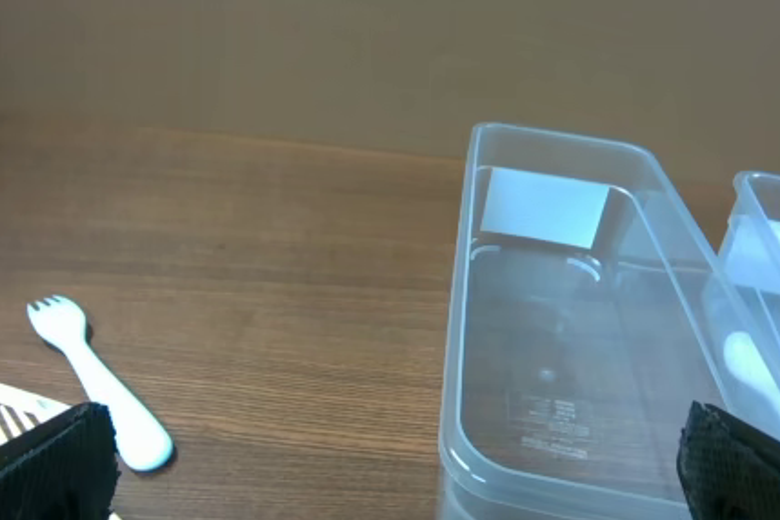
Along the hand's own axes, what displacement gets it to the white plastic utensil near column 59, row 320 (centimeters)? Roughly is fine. Left: 20cm; down: 13cm; forward: 21cm
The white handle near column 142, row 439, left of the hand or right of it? Left
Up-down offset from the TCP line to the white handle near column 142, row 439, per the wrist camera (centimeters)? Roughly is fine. Down: 14cm
